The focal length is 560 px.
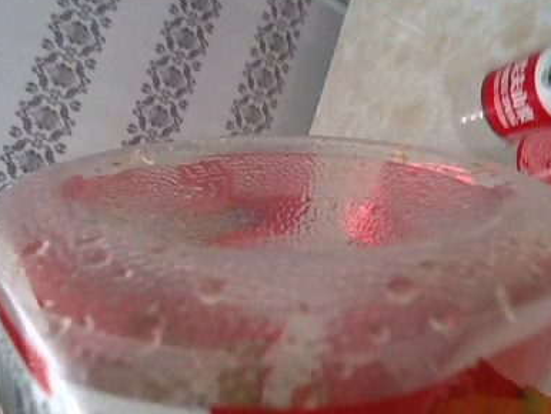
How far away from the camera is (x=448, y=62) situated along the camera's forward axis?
607mm

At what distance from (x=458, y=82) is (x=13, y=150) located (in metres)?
0.539

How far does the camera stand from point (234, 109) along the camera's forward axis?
33.60 inches

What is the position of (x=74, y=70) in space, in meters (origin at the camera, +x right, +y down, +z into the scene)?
(-0.262, -0.178, 0.748)

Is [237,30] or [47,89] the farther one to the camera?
[237,30]

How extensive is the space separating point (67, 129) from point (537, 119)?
0.572 metres

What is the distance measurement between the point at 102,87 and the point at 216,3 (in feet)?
0.696

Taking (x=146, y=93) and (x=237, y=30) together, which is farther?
(x=237, y=30)

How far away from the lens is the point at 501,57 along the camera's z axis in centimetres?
54.0

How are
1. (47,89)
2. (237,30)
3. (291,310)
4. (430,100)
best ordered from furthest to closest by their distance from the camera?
(237,30) > (47,89) > (430,100) > (291,310)

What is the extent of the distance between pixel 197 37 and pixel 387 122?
0.322 metres

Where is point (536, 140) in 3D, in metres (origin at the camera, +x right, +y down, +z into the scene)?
(0.184, -0.047, 0.394)

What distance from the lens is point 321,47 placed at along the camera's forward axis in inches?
36.21

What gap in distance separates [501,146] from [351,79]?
13.61 inches

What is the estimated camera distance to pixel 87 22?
754 mm

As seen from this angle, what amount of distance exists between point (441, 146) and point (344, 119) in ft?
0.693

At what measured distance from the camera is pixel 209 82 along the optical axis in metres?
0.834

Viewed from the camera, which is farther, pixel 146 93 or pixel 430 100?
pixel 146 93

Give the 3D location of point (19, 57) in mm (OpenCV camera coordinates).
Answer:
(-321, -186, 717)

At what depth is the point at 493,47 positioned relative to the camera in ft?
1.820

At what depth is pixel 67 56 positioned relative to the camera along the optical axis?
2.441ft

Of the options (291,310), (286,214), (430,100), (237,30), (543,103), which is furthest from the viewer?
(237,30)

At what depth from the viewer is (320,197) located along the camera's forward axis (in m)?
0.105
